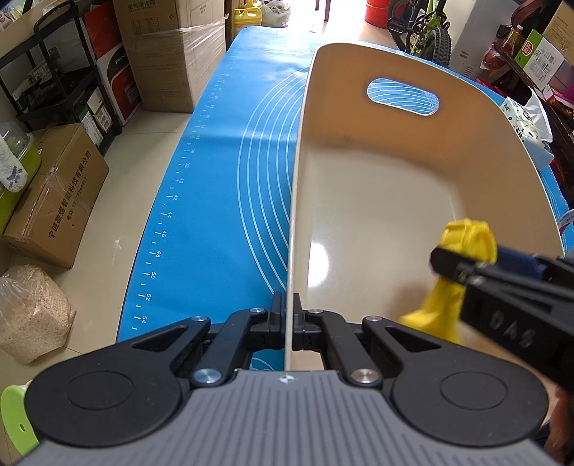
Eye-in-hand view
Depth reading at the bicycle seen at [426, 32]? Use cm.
60 cm
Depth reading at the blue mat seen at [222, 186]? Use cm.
25 cm
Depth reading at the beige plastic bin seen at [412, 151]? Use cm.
28 cm
